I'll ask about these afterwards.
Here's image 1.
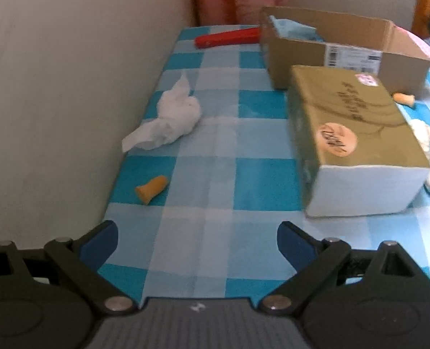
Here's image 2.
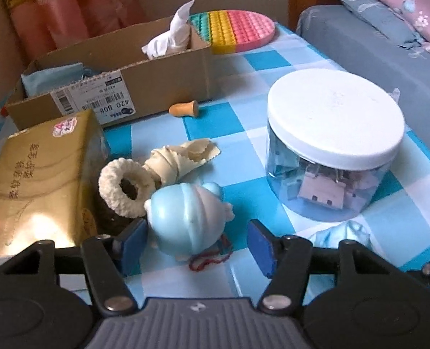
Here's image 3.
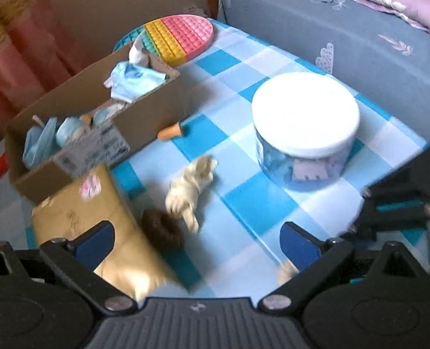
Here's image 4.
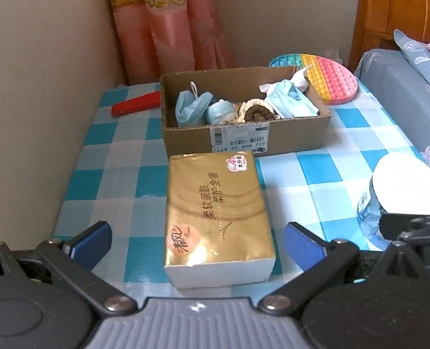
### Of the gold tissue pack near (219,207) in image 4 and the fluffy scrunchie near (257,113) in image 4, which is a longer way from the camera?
fluffy scrunchie

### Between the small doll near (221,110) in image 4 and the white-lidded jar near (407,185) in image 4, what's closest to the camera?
white-lidded jar

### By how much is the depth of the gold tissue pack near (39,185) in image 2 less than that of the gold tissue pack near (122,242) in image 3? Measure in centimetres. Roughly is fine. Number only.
4

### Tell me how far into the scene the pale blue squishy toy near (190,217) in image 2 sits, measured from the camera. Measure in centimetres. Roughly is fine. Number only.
15

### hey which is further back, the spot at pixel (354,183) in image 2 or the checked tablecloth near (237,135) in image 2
checked tablecloth near (237,135) in image 2

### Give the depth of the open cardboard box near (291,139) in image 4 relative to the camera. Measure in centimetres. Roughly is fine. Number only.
35

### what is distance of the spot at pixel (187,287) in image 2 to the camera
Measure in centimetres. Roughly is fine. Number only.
16

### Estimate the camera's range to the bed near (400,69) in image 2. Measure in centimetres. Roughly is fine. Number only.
54

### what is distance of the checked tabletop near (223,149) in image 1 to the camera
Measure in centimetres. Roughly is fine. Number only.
26

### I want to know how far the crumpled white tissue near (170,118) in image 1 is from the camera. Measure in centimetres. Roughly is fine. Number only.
25

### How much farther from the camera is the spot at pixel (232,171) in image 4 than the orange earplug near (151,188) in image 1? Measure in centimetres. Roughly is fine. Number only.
6

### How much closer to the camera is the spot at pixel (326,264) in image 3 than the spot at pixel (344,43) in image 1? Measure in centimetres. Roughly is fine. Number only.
29

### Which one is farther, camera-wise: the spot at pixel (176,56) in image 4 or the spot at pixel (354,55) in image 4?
spot at pixel (354,55) in image 4

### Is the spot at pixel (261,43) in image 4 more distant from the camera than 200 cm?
No

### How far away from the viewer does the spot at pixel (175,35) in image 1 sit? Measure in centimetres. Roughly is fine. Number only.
43

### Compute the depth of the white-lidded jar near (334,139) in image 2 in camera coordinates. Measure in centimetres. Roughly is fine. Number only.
14

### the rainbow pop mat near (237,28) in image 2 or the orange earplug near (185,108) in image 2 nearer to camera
orange earplug

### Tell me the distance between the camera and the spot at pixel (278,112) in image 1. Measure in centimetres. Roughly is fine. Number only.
29

